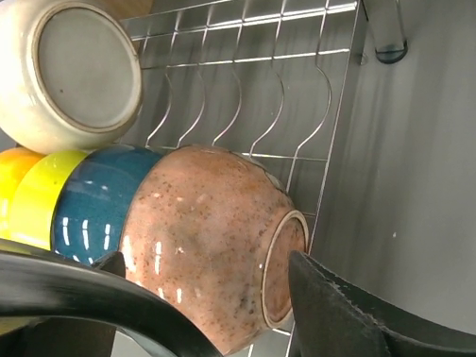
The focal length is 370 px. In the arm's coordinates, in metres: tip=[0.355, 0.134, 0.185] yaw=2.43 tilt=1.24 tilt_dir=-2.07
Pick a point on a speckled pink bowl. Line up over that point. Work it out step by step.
Speckled pink bowl: pixel (212, 231)
Going straight down, the gripper lands at: (234, 267)
Gap right in the image ≈ -0.007 m
Gap up in the image ≈ 0.015 m
Image right, in the arm's axes = (cos(yaw), sin(yaw)) = (cos(2.43), sin(2.43)) = (-0.757, 0.653)
Image up, in the arm's axes = (-sin(yaw), cos(yaw)) = (-0.653, -0.757)
Move = gap right * image right + gap up * image up = -0.007 * (-0.757, 0.653) + 0.015 * (-0.653, -0.757) = (-0.004, -0.016) m
New position = tip + move = (0.355, 0.134) + (-0.004, -0.016) = (0.351, 0.118) m
Distance to move = sqrt((-0.004)^2 + (-0.016)^2) = 0.016 m
Lined up before the move (within 0.02 m)? 0.016 < 0.02, so yes
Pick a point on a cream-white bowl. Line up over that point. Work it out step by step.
Cream-white bowl: pixel (57, 66)
Going straight down, the gripper lands at: (234, 267)
Gap right in the image ≈ -0.148 m
Gap up in the image ≈ 0.164 m
Image right, in the arm's axes = (cos(yaw), sin(yaw)) = (cos(2.43), sin(2.43)) = (-0.757, 0.653)
Image up, in the arm's axes = (-sin(yaw), cos(yaw)) = (-0.653, -0.757)
Move = gap right * image right + gap up * image up = -0.148 * (-0.757, 0.653) + 0.164 * (-0.653, -0.757) = (0.005, -0.221) m
New position = tip + move = (0.355, 0.134) + (0.005, -0.221) = (0.360, -0.087) m
Distance to move = sqrt(0.005^2 + (-0.221)^2) = 0.221 m
Lined up before the move (within 0.02 m)? 0.221 >= 0.02, so no
